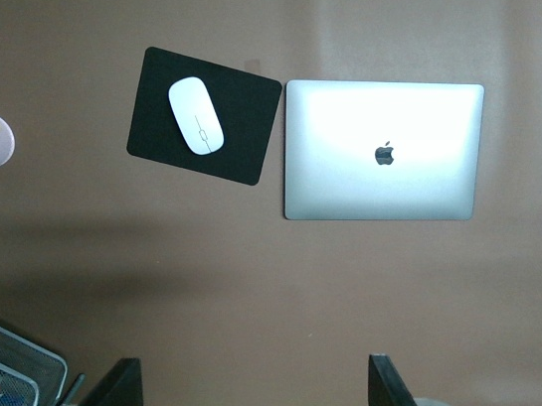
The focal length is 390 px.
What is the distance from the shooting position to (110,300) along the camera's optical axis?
627 millimetres

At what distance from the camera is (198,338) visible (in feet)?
2.091

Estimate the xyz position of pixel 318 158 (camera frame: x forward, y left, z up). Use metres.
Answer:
(0.595, -0.074, 0.068)

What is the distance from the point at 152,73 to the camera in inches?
22.82

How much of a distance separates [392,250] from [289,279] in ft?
0.570

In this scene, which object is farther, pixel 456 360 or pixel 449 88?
pixel 456 360

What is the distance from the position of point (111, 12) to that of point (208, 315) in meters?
0.481

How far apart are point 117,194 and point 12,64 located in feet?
0.774

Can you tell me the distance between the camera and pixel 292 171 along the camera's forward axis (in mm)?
598

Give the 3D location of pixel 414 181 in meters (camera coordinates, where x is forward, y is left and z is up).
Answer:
(0.602, -0.226, 0.034)

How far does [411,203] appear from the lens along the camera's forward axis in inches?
23.91

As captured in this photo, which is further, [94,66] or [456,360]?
[456,360]

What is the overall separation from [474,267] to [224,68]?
51.3cm

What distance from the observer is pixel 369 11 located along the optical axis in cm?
57.2

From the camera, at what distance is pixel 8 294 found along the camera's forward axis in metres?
0.623

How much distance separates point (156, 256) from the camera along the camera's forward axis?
61.8cm

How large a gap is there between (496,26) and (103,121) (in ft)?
1.990

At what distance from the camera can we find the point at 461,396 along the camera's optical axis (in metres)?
0.659

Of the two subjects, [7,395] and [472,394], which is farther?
[472,394]

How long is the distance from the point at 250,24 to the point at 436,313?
0.549 m

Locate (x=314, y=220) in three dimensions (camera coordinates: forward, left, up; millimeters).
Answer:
(612, -70, -29)
